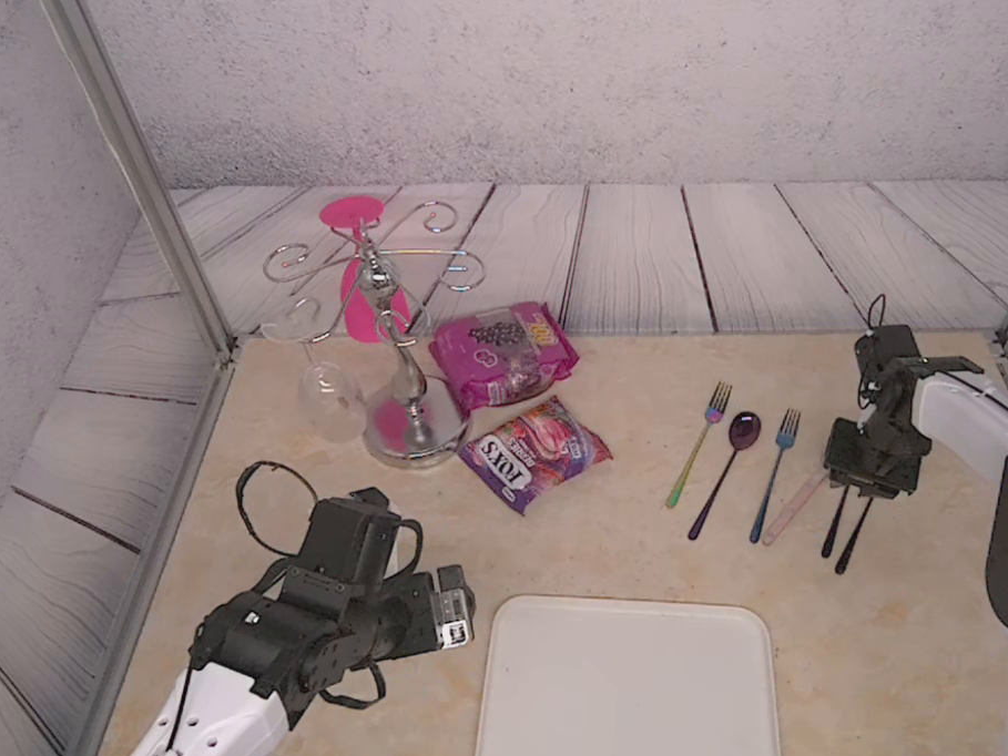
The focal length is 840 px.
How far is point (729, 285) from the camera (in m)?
1.20
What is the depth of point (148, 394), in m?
1.08
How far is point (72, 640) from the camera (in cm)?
91.3
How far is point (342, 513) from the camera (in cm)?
60.3
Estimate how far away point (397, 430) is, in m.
1.16
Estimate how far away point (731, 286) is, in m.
1.20
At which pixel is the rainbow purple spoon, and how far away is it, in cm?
(743, 432), 110.9 cm
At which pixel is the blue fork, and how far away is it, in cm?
(788, 426), 112.6 cm
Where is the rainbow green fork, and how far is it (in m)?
(714, 414), 1.145 m
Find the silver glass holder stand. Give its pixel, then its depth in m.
(414, 420), 1.119 m
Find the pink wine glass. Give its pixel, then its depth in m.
(373, 307), 0.972 m
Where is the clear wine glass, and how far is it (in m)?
(333, 405), 0.945 m
